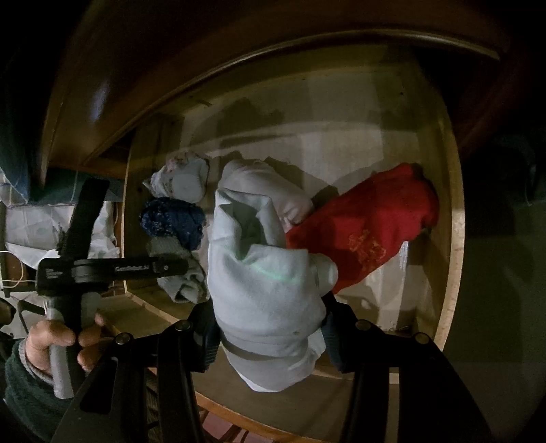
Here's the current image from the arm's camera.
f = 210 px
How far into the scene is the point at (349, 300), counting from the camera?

The range from the camera to the point at (349, 300) is 181 millimeters.

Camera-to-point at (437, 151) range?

In this image, the depth of the point at (437, 151) is roughly 105 millimeters.

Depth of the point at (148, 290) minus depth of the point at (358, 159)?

The point at (148, 290) sits deeper in the scene than the point at (358, 159), by 78 millimeters.

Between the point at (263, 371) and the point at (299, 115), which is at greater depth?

Between the point at (299, 115) and the point at (263, 371), the one that lies farther from the camera is the point at (299, 115).

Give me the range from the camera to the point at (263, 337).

Looking through the camera, the point at (263, 337) is about 82 millimeters away.

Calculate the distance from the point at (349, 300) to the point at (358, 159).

From the point at (349, 300) to the point at (358, 159) it is 133 millimeters.

